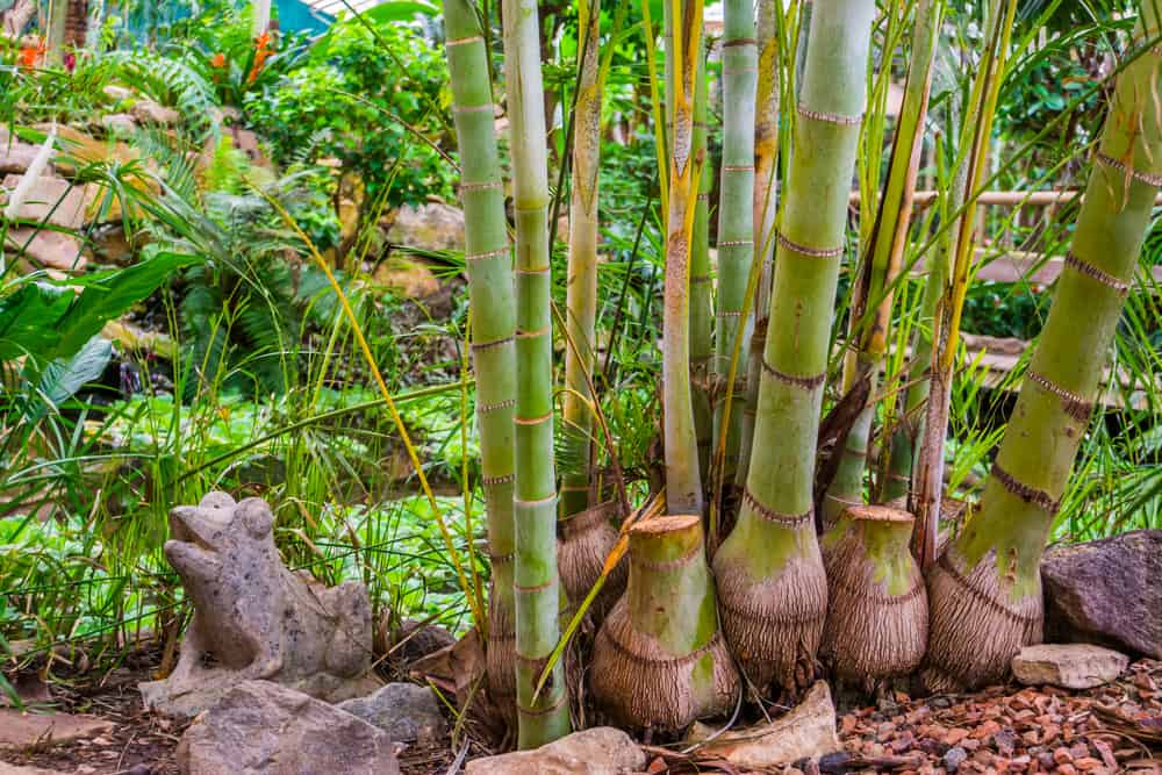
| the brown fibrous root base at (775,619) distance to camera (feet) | 7.2 |
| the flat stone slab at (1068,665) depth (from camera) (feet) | 7.2 |
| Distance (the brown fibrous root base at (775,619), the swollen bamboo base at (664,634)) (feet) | 0.5 |
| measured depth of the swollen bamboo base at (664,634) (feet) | 7.1 |
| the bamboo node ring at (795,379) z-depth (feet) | 6.9 |
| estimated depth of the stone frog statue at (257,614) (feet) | 7.9 |
